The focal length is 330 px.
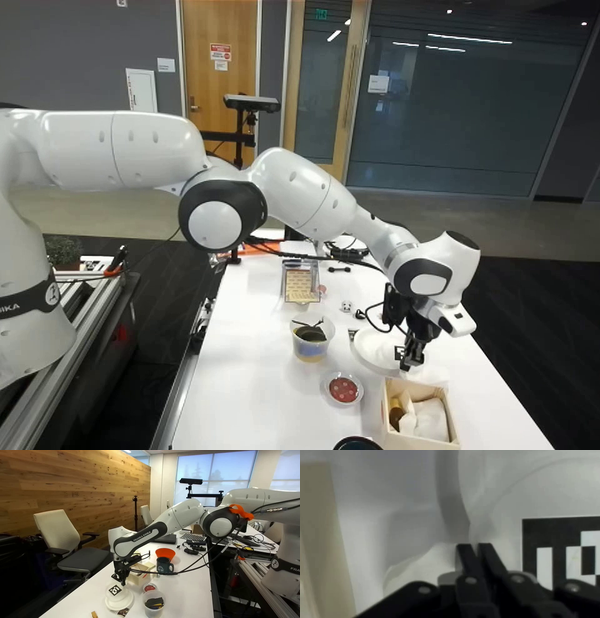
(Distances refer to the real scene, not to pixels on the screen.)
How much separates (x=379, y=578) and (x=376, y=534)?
28 mm

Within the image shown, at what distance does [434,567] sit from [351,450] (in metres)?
0.080

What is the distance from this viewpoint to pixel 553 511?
0.617 feet

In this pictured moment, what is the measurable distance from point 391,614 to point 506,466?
114 mm

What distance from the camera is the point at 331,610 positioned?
14.8 centimetres

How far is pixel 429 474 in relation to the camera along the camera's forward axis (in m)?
0.189

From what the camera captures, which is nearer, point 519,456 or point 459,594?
point 459,594

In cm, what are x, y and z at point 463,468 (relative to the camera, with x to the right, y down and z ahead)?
(0.7, -3.6, 18.4)

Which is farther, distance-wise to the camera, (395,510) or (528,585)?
(395,510)

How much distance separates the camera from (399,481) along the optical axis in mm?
188

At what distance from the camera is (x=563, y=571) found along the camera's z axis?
0.192 meters

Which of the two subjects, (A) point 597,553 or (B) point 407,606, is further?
(A) point 597,553

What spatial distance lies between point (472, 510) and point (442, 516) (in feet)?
0.060

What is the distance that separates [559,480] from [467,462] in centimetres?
5.0

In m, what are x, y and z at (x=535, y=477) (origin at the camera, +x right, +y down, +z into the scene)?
(0.046, -0.031, 0.186)

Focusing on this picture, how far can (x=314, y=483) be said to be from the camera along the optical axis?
147 millimetres

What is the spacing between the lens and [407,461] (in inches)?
7.30

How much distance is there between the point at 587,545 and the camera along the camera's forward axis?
0.631 feet

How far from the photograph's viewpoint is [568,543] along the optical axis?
191 mm

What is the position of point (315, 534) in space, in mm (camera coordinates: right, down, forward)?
(-58, 0, 139)

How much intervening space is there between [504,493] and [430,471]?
0.139ft
